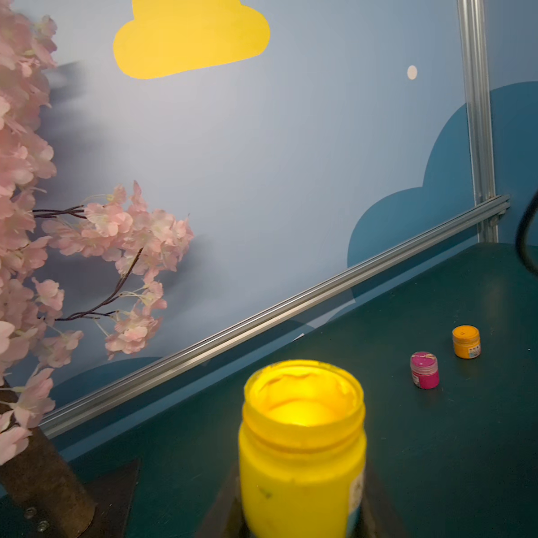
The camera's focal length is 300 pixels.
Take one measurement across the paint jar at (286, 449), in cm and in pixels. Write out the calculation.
Actual span ≈ 2.8 cm
Opposite edges: (239, 449), (366, 449)
Span in pixels = 366 − 239 = 127 px
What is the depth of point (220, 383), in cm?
54.2
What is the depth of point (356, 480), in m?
0.065
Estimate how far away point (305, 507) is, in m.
0.062
